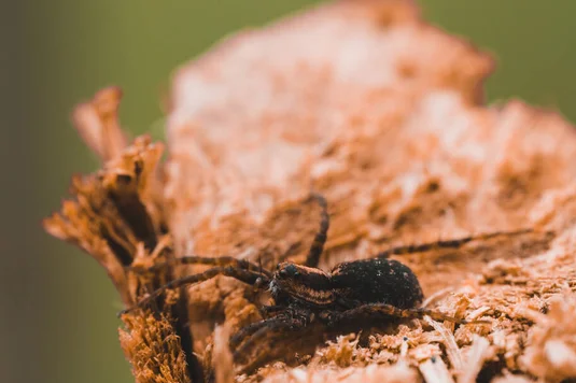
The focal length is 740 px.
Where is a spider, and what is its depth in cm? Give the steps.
Pixel: (321, 291)
Endpoints: (127, 310), (531, 229)
Apparent span = sqrt((531 - 127)**2 + (310 - 229)**2) = 412 px
Actual span ~ 2.1 cm
Depth = focal length * actual span / apparent span = 740 * 2.1 / 412 = 3.8 cm
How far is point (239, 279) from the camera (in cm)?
3.9
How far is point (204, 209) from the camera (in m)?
0.044
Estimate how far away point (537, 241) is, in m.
0.042
